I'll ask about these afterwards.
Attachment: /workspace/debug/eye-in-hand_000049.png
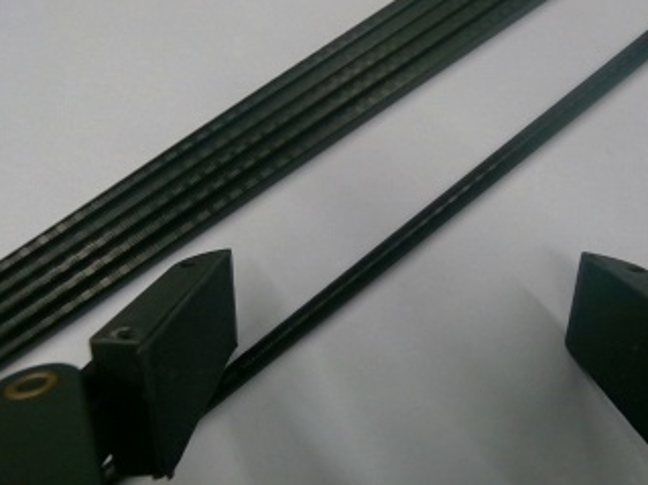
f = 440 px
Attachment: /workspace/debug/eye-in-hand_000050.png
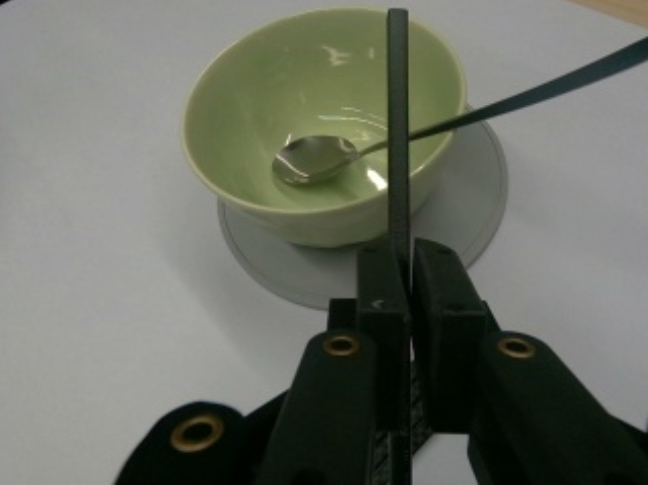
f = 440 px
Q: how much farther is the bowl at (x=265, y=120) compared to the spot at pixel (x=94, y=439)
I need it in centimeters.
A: 3 centimeters
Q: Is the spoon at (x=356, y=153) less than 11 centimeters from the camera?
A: no
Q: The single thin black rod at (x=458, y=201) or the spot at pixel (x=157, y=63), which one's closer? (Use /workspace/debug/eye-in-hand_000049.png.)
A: the single thin black rod at (x=458, y=201)
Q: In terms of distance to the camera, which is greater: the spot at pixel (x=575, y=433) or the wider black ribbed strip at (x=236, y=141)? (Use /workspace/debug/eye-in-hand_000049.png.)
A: the wider black ribbed strip at (x=236, y=141)
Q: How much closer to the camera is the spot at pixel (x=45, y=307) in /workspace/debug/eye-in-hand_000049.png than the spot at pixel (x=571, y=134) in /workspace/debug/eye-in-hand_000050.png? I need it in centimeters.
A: 13 centimeters
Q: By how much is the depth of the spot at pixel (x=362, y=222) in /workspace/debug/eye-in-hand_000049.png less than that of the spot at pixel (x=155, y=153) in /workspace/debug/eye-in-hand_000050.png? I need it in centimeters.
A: 17 centimeters
